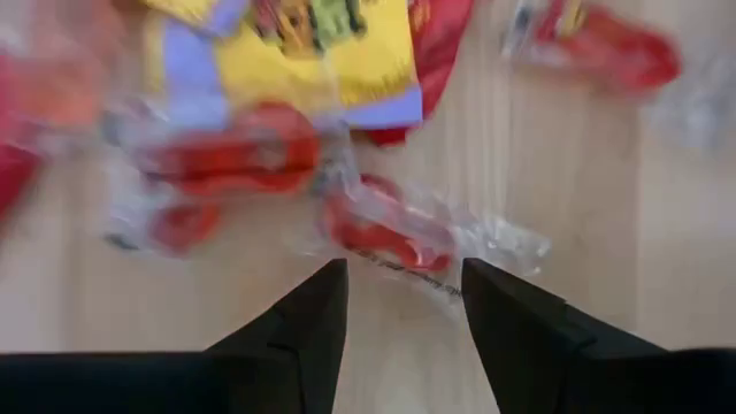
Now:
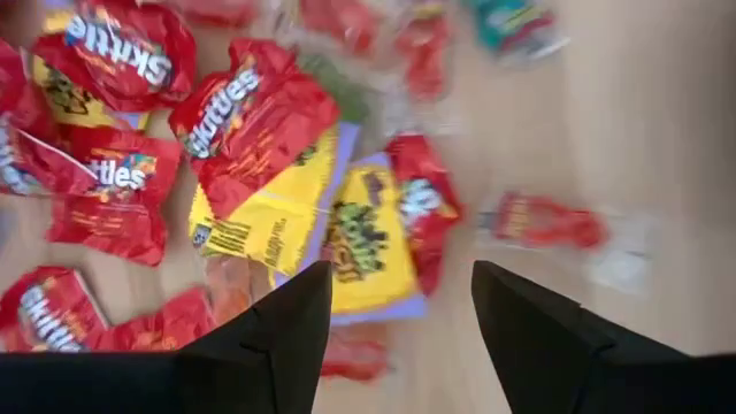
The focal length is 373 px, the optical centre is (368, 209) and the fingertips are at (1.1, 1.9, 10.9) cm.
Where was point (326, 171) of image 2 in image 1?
out of view
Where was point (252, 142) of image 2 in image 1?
out of view
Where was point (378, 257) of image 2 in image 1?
[356, 10]
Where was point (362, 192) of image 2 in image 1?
out of view
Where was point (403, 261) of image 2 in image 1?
[402, 28]
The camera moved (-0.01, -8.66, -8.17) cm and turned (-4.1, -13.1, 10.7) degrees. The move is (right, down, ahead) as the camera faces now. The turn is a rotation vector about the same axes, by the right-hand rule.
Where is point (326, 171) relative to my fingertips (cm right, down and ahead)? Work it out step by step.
Match in image 1: out of view, so can't triangulate
Depth by eye ~ 18.3 cm
Right of the camera = (x - centre x) * depth / focal length = (326 - 368) * 18.3 / 373 = -2.1 cm
Down from the camera = (y - centre y) * depth / focal length = (171 - 209) * 18.3 / 373 = -1.9 cm
Offset = (right, down, depth) - fingertips = (-2.1, -1.9, 18.3) - (1.1, 1.9, 10.9) = (-3.2, -3.8, 7.4) cm
Would the fingertips close on that exact spot? no
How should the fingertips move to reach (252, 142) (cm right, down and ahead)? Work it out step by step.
Match in image 1: out of view, so can't triangulate
Depth by eye ~ 18.6 cm
Right of the camera = (x - centre x) * depth / focal length = (252 - 368) * 18.6 / 373 = -5.8 cm
Down from the camera = (y - centre y) * depth / focal length = (142 - 209) * 18.6 / 373 = -3.3 cm
Offset = (right, down, depth) - fingertips = (-5.8, -3.3, 18.6) - (1.1, 1.9, 10.9) = (-6.9, -5.2, 7.7) cm
Would the fingertips close on that exact spot? no
